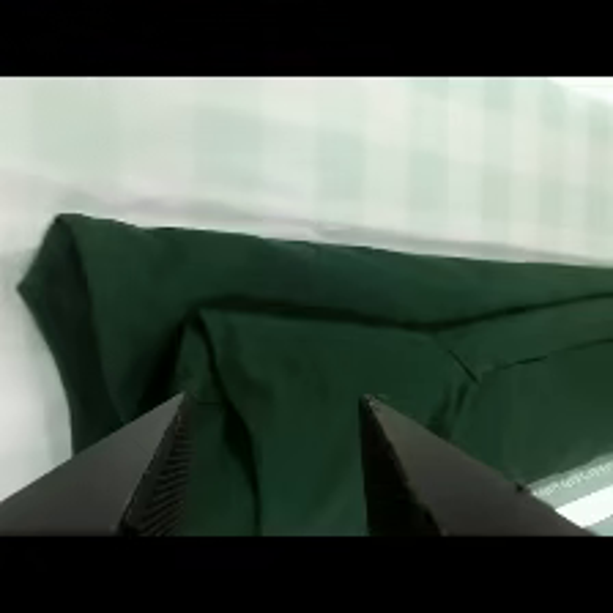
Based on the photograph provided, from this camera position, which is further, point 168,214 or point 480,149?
point 480,149

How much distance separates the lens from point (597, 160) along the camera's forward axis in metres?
0.56

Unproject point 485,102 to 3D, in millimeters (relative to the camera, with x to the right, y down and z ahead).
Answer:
(141, -151, 461)

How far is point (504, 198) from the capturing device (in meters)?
0.47

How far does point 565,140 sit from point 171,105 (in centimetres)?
35.8

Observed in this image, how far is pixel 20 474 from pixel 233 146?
0.18 metres

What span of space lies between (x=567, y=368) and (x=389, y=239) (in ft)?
0.65

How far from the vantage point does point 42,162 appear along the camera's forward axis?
26.9cm

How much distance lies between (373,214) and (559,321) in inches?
7.36

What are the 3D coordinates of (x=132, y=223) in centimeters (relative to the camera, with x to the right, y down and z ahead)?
(-6.8, -4.2, 29.4)

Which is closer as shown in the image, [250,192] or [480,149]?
[250,192]

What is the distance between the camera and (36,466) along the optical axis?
26.8cm

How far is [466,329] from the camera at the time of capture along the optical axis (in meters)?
0.42

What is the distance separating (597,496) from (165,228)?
45.9 centimetres

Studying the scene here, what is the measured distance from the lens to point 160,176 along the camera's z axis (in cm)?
30.2

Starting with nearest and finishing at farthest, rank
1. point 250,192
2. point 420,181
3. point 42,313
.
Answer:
1. point 42,313
2. point 250,192
3. point 420,181

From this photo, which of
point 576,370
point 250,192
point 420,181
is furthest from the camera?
point 576,370

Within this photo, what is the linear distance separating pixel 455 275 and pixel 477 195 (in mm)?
76

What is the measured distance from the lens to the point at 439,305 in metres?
0.40

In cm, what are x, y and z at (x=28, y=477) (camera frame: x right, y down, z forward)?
(-10.4, 6.5, 26.7)

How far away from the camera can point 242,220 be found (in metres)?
0.33

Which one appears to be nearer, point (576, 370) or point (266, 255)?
point (266, 255)

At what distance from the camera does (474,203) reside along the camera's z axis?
1.488 ft
